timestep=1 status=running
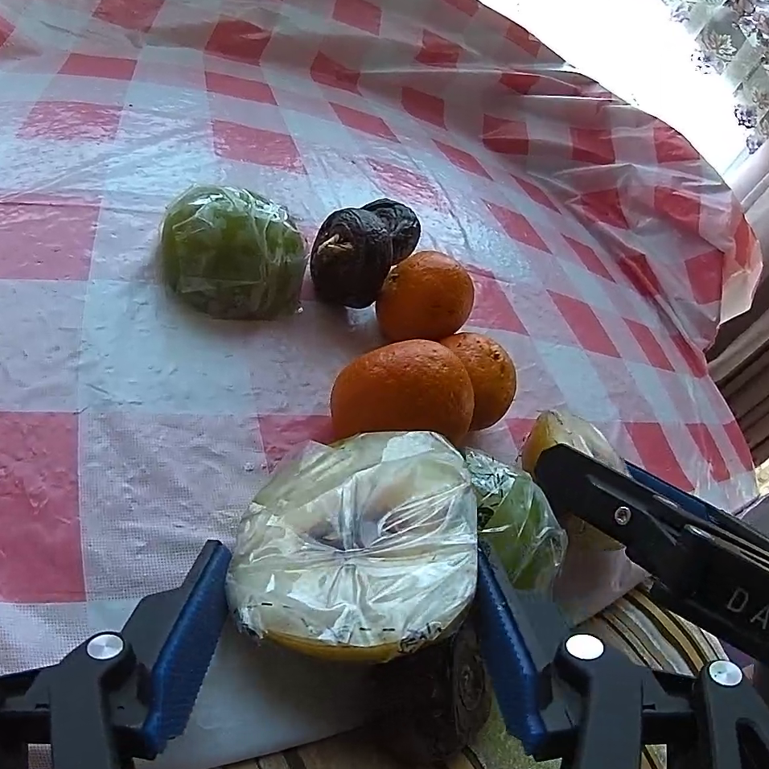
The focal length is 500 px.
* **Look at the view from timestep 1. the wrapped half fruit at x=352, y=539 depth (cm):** 10.7
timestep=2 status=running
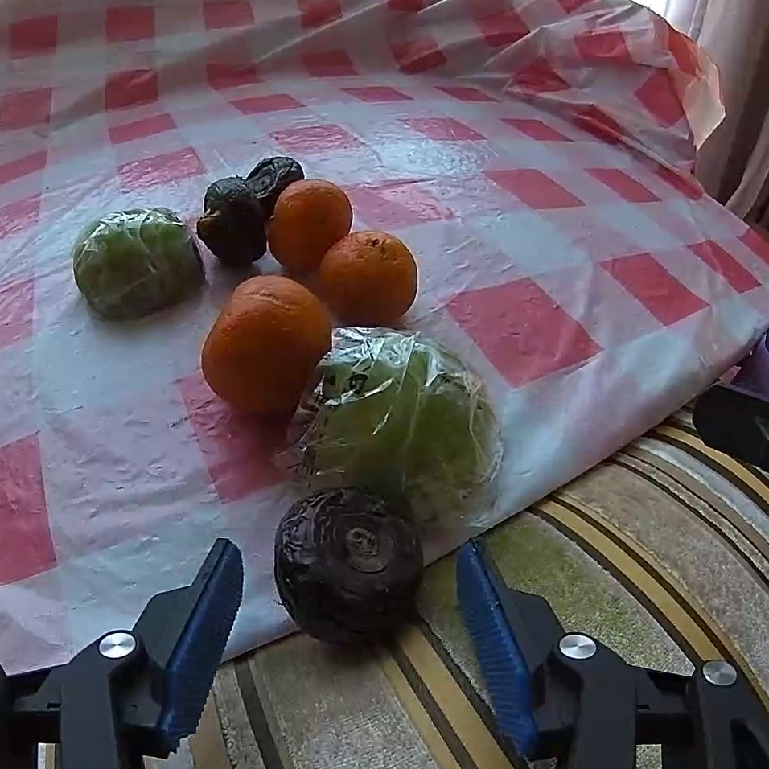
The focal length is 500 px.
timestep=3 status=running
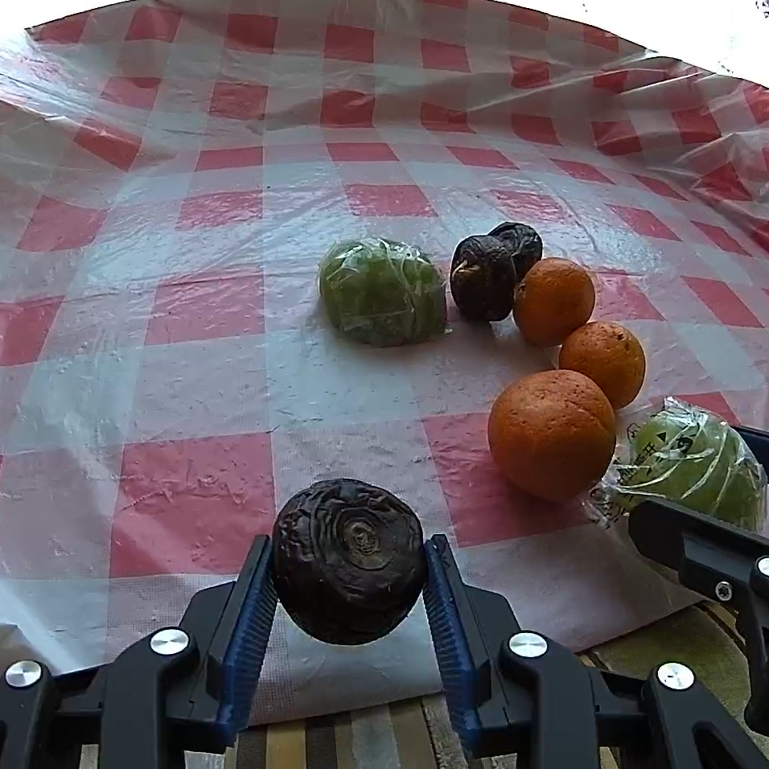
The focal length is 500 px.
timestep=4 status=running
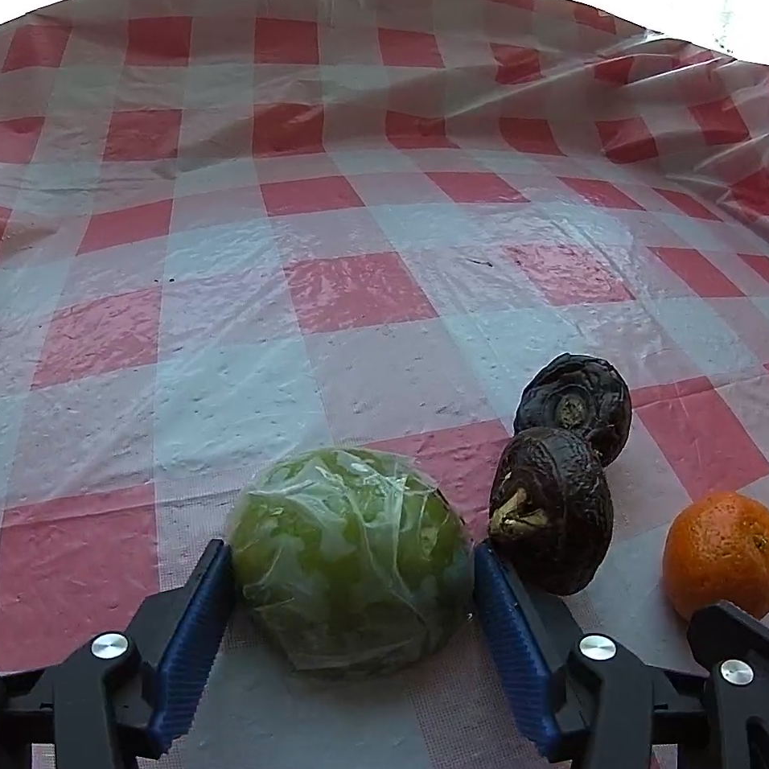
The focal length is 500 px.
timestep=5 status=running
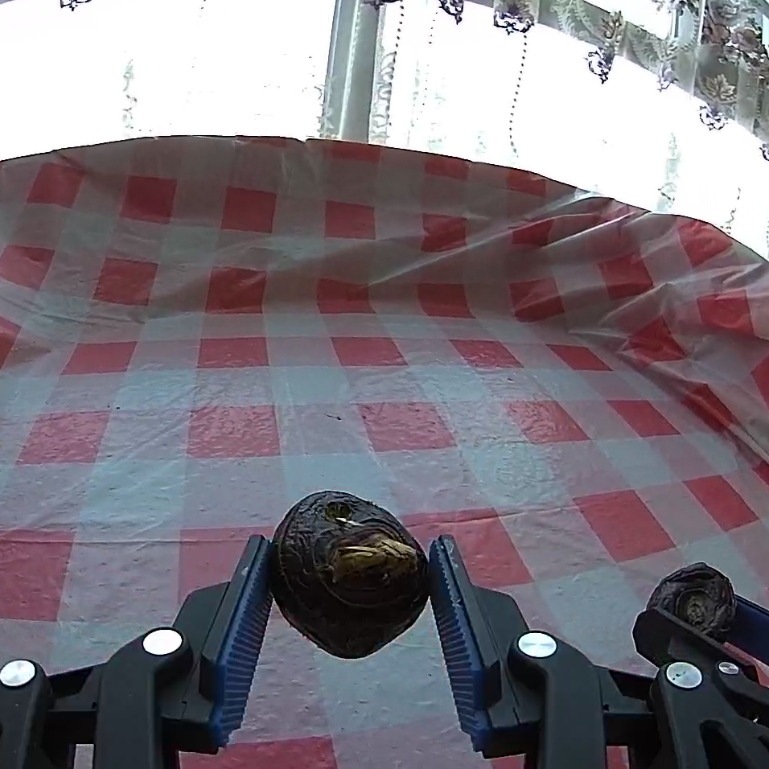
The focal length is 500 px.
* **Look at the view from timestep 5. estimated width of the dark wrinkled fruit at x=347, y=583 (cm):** 4.0
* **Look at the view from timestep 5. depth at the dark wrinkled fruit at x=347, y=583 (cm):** 10.4
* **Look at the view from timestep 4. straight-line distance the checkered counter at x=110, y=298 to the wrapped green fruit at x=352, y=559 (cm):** 18.1
